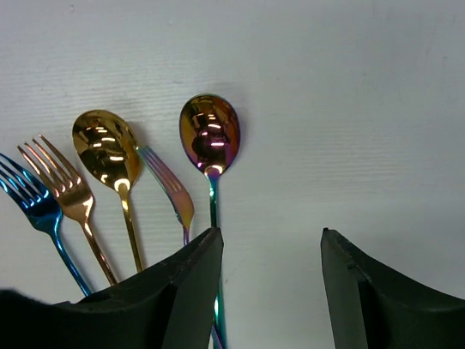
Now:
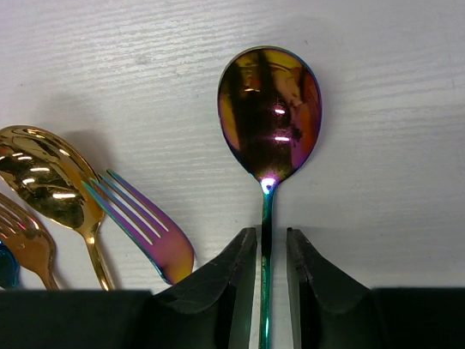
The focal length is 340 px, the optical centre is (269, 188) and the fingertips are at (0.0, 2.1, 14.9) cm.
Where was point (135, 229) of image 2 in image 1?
[163, 181]
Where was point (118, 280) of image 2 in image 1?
[138, 229]
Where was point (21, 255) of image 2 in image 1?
[66, 207]
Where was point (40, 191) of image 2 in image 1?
[103, 153]
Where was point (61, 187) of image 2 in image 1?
[116, 152]
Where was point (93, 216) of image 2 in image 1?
[131, 177]
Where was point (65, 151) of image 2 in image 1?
[128, 129]
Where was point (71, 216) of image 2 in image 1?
[115, 175]
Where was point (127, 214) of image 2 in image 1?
[158, 172]
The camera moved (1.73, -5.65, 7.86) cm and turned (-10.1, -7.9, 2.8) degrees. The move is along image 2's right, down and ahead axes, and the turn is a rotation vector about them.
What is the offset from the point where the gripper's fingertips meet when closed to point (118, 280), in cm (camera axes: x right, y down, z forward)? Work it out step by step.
In image 1: (138, 229)
Lens distortion: small
Without the rotation = (138, 229) rotated by (10.1, 7.9, -2.8) degrees = (191, 173)
Shift in y = 173 - 280 = -107 px
Pixels from centre = 173 - 188 = -15 px
Depth = (focal length * move down - pixels from centre * move ahead) / shift = (340 * (-5.65) - (-15) * 7.86) / (-107) = (-1921 - (-117.9)) / (-107) = -1803.1 / (-107) = 16.9 cm
Right of the camera = (x - centre x) * depth / focal length = (118 - 269) * 16.9 / 340 = -7.5 cm
Down from the camera = (y - centre y) * depth / focal length = (280 - 188) * 16.9 / 340 = 4.6 cm
Offset = (right, down, depth) - fingertips = (-7.5, 4.6, 16.9) - (0.0, 2.1, 14.9) = (-7.5, 2.5, 2.0) cm
Would closing now pinch that exact spot? no
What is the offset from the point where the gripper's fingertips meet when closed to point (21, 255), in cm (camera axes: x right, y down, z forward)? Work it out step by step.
In image 1: (66, 207)
Lens distortion: small
Without the rotation = (66, 207) rotated by (10.1, 7.9, -2.8) degrees = (124, 156)
Shift in x = 124 - 21 = 103 px
Pixels from centre = 124 - 269 = -145 px
Depth = (focal length * move right - pixels from centre * move ahead) / shift = (340 * 1.73 - (-145) * 7.86) / 103 = (588.2 - (-1139.7)) / 103 = 1727.9 / 103 = 16.8 cm
Right of the camera ≈ -12.5 cm
Down from the camera ≈ 3.4 cm
Offset = (right, down, depth) - fingertips = (-12.5, 3.4, 16.8) - (0.0, 2.1, 14.9) = (-12.5, 1.3, 1.9) cm
Would closing now pinch that exact spot? no
